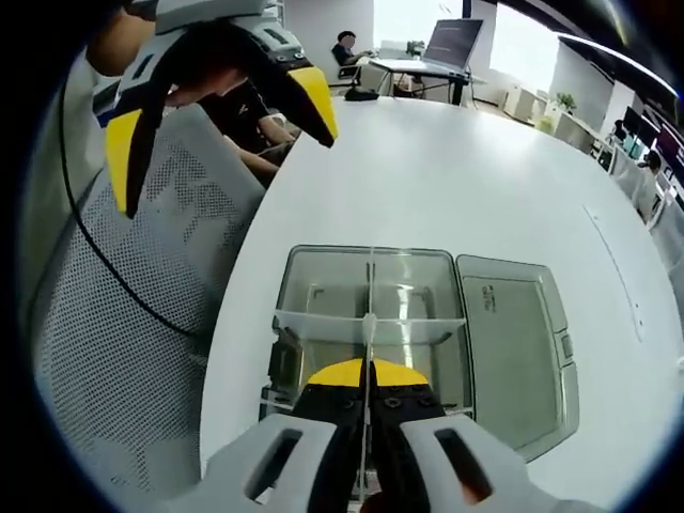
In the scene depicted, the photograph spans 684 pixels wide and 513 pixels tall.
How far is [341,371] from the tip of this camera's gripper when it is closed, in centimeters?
4.1

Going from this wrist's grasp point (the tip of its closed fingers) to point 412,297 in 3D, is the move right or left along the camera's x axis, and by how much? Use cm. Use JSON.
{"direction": "right", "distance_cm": 3.3}

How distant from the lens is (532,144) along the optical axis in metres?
0.422

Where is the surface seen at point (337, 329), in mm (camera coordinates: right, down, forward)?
(-13, 42, 134)

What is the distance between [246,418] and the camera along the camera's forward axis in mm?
125

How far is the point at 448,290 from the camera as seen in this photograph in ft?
0.511

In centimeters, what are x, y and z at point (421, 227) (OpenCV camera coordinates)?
(6.6, -3.6, 23.1)

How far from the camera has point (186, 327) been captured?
0.164m

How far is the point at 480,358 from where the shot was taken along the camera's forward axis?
0.424 ft

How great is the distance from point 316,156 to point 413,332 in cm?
29.6

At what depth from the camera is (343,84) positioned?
3.246 metres

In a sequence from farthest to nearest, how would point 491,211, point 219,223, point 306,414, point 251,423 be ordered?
point 491,211, point 219,223, point 251,423, point 306,414

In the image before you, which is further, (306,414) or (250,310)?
(250,310)

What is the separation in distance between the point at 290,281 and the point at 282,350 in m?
0.046

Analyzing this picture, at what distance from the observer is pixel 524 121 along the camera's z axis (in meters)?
2.886

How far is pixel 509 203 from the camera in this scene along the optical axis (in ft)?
0.852

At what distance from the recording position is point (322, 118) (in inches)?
3.53

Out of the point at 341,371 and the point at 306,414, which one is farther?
the point at 341,371

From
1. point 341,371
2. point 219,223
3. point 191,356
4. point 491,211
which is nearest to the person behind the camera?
point 341,371

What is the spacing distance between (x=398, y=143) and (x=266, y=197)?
23.4 centimetres

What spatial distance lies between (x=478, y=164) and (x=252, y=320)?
38.8cm

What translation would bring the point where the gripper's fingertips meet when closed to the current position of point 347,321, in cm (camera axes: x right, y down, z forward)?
(-1.7, -2.2, -0.7)

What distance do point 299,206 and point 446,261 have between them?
17.5 cm

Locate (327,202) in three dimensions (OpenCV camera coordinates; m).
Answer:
(-0.036, -0.068, 0.255)

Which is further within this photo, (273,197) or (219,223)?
(273,197)

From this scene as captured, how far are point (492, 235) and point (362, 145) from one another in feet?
0.805

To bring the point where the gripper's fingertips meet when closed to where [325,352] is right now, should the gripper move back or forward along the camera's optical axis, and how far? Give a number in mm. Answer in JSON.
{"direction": "forward", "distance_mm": 31}
